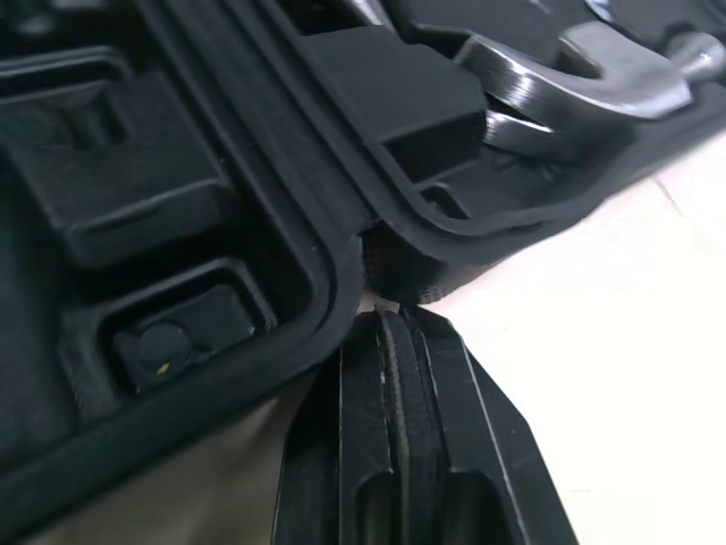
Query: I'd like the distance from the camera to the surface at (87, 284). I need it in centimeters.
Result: Around 7.3 centimeters.
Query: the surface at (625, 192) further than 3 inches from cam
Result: Yes.
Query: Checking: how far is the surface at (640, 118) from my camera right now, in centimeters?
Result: About 11.3 centimeters.
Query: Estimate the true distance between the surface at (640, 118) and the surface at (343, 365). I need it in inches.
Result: About 4.0 inches, straight-line.
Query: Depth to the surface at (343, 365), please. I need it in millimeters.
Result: Maybe 71 millimeters.
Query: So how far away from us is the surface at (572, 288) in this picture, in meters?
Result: The depth is 0.121 meters.
